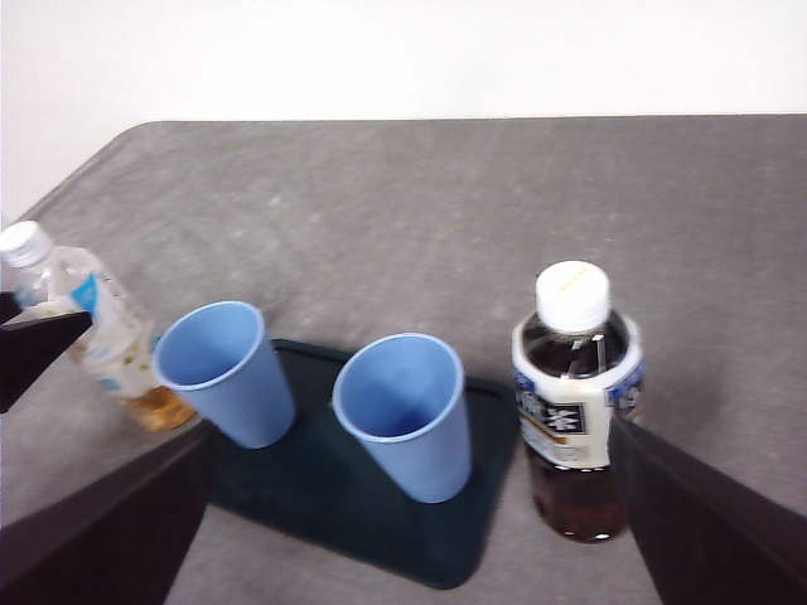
If the bottle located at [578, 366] were pushed to the blue cup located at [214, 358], would it move closer to the viewer or farther from the viewer?
A. farther
B. closer
=> A. farther
For the bottle to end up at the blue cup, does it shift right or left?
A. left
B. right
=> A. left
Relative to the tray located at [312, 485], which way is the bottle in the photo: right or left?
A. left
B. right
=> B. right
Looking at the bottle, would the tray located at [312, 485] have to come closer to the camera or go farther from it to end up there?
A. closer
B. farther
=> A. closer
